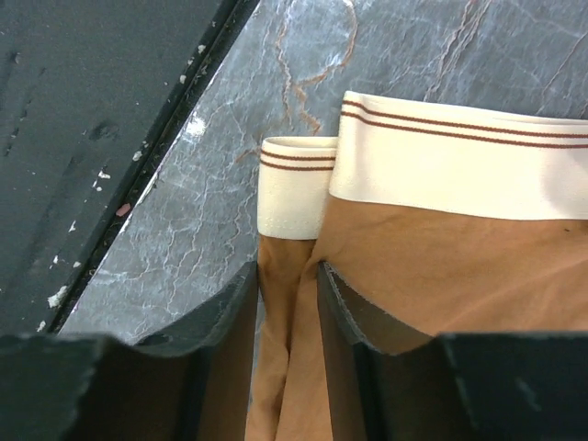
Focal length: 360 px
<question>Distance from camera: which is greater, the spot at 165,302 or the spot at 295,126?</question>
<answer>The spot at 165,302.</answer>
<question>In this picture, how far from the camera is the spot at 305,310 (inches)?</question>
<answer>About 6.1 inches.</answer>
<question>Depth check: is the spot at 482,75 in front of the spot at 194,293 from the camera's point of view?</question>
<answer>Yes.</answer>
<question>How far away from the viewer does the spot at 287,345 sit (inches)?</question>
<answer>About 6.2 inches.</answer>
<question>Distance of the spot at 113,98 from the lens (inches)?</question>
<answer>About 4.8 inches.</answer>
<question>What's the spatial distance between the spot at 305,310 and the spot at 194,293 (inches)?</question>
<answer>About 1.9 inches.</answer>
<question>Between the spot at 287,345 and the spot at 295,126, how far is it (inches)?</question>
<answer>About 3.7 inches.</answer>
